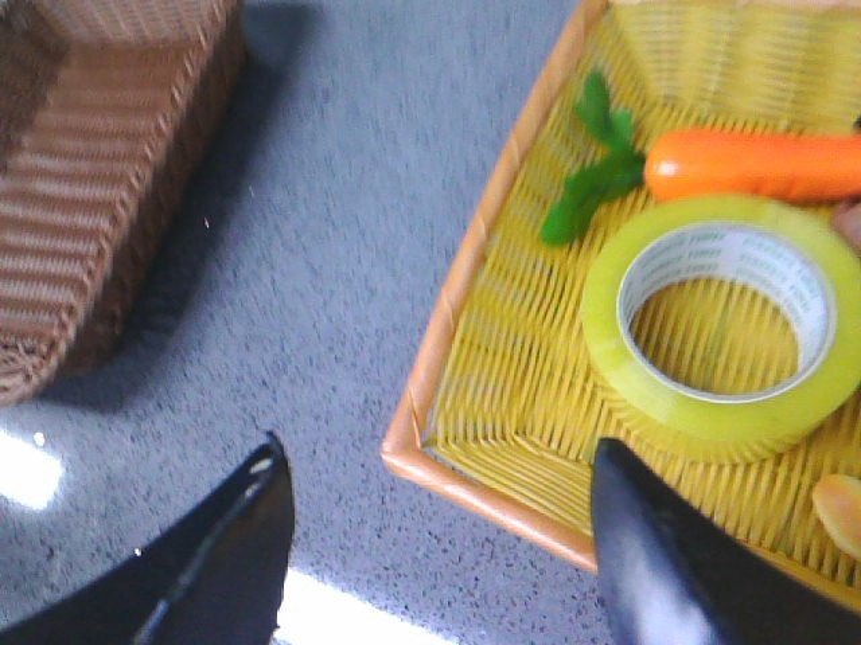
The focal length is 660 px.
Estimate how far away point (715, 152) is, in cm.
32.2
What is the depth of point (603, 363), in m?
0.278
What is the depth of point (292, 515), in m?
0.111
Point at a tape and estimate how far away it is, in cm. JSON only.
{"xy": [763, 245], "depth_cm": 28.5}
